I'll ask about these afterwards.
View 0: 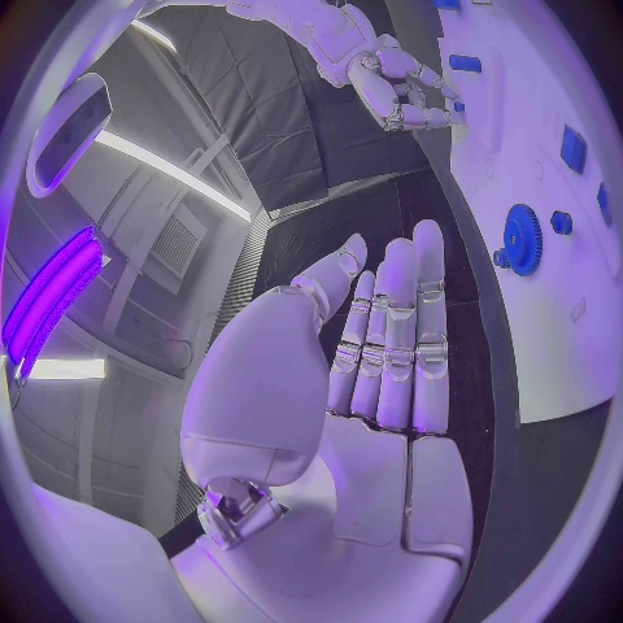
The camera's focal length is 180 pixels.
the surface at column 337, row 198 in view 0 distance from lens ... 3.8ft
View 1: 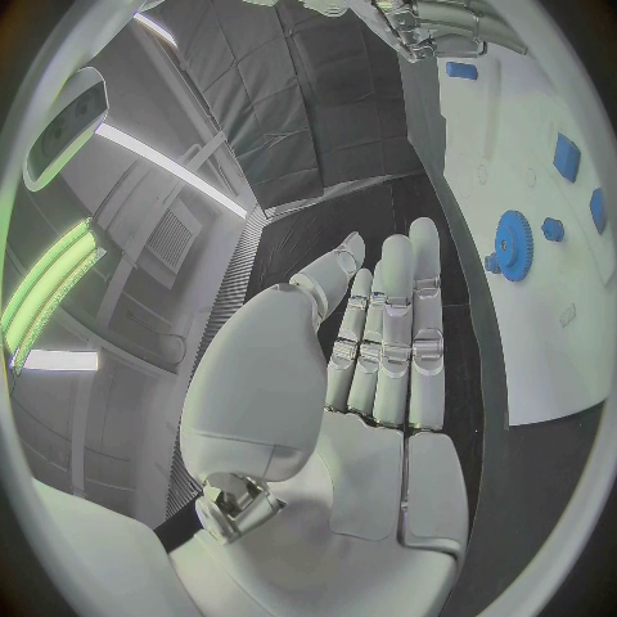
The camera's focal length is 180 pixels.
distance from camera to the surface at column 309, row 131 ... 2.9ft
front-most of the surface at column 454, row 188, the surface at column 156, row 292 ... the surface at column 454, row 188
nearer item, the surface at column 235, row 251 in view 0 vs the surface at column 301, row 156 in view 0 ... the surface at column 301, row 156 in view 0
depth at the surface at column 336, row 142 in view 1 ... 3.0ft
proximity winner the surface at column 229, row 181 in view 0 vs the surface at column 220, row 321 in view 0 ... the surface at column 220, row 321 in view 0
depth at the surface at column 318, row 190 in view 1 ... 4.0ft
